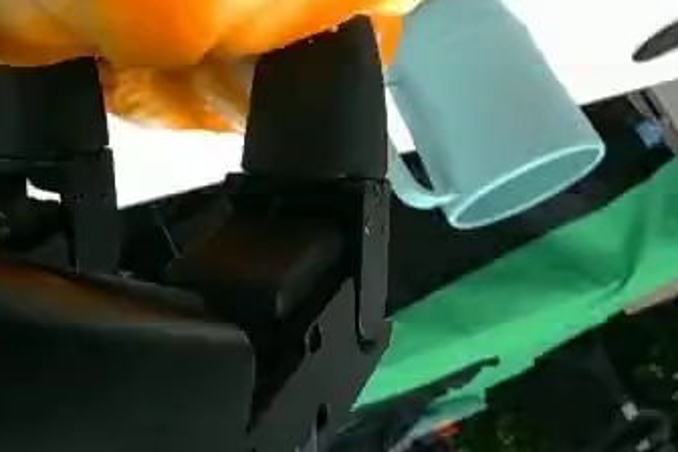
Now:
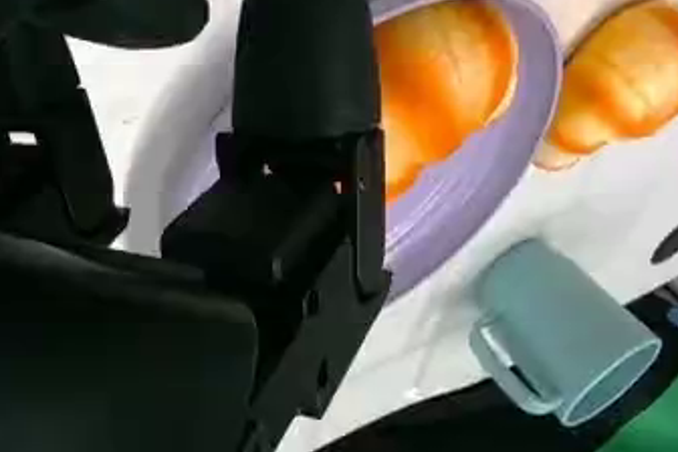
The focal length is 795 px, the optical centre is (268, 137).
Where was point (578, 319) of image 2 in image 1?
[503, 100]
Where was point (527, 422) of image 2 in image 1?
hidden
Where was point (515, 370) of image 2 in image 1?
[410, 149]
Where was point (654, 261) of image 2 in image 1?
[637, 58]
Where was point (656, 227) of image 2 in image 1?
[652, 12]
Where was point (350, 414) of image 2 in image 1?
[199, 164]
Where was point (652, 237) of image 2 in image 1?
[643, 24]
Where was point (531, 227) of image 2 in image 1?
out of view
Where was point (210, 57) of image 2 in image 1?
out of view
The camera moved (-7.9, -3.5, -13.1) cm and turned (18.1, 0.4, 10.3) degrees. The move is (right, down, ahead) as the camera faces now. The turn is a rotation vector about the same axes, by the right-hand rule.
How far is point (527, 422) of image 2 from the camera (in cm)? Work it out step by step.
Match in image 1: hidden, so can't triangulate
Depth by eye: about 100.2 cm
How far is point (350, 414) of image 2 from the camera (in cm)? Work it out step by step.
Match in image 1: (199, 164)
Lens distortion: small
Corrected for the turn = (199, 164) rotated by (-18.1, -0.4, -10.3) degrees = (219, 439)
Parallax in x = 219 - 350 = -131 px
Pixels from centre = 219 - 268 = -49 px
Depth = (focal length * move right - pixels from centre * move ahead) / parallax = (795 * (-7.9) - (-49) * (-13.1)) / (-131) = (-6280.5 - 641.9) / (-131) = -6922.4 / (-131) = 52.8 cm
